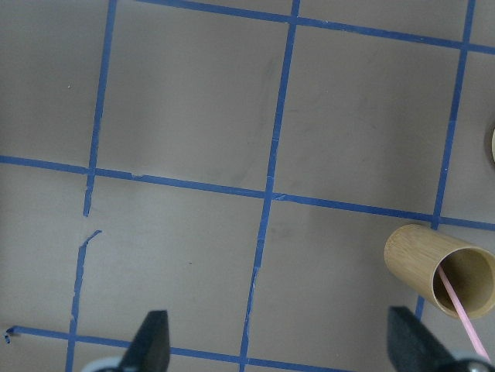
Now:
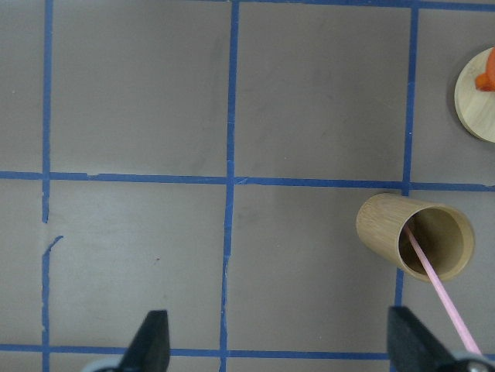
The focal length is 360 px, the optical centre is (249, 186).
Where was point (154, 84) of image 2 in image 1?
[206, 95]
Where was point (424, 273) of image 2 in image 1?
[453, 309]
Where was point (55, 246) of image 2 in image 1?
[92, 239]
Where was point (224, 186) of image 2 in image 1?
[262, 200]
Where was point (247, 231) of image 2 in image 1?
[278, 245]
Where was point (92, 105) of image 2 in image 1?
[144, 109]
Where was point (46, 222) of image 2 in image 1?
[86, 215]
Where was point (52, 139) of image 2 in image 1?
[102, 137]
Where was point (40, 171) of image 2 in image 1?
[86, 166]
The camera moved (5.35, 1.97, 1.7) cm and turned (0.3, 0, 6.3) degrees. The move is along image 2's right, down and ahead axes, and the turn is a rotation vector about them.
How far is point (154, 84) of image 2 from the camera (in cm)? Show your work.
In image 1: (206, 95)
Lens distortion: small
With the camera's turn undone = (206, 95) rotated by (-0.3, 0, -6.3) degrees = (196, 102)
Disparity in x = 196 - 154 = 42 px
Pixels from centre = 196 - 249 = -53 px
Depth = (focal length * move right - pixels from centre * move ahead) / disparity = (360 * 5.35 - (-53) * 1.7) / 42 = (1926 - (-90.1)) / 42 = 2016.1 / 42 = 48.0 cm
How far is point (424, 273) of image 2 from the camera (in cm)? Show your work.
In image 1: (453, 309)
Lens distortion: small
With the camera's turn undone = (453, 309) rotated by (-0.3, 0, -6.3) degrees = (466, 288)
Disparity in x = 466 - 424 = 42 px
Pixels from centre = 466 - 249 = 217 px
Depth = (focal length * move right - pixels from centre * move ahead) / disparity = (360 * 5.35 - 217 * 1.7) / 42 = (1926 - 368.9) / 42 = 1557.1 / 42 = 37.1 cm
